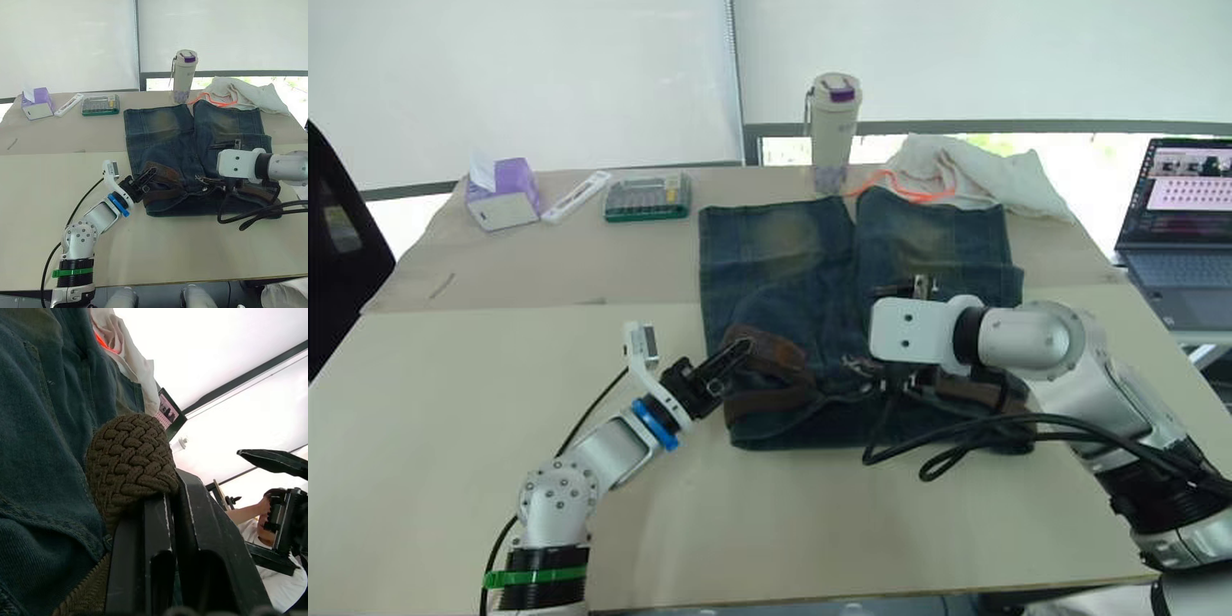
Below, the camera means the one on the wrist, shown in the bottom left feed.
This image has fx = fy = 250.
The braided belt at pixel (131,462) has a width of 3.0 centimeters.
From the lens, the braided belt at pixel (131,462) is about 7.6 centimeters away.
